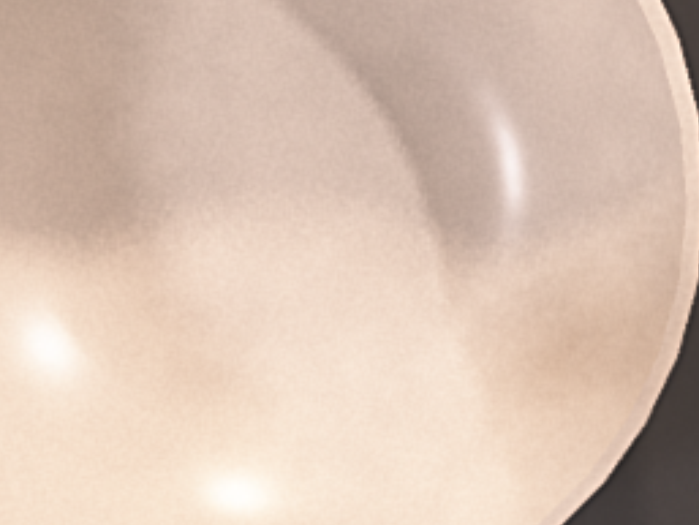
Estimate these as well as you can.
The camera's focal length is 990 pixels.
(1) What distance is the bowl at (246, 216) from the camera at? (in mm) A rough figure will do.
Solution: 198
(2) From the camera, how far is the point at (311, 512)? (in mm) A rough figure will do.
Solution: 191
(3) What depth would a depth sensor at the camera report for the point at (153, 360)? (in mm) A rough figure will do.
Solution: 203
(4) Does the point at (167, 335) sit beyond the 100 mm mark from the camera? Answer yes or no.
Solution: yes
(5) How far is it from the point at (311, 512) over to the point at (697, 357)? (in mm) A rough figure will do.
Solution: 85
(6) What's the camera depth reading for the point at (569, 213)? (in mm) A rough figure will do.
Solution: 182
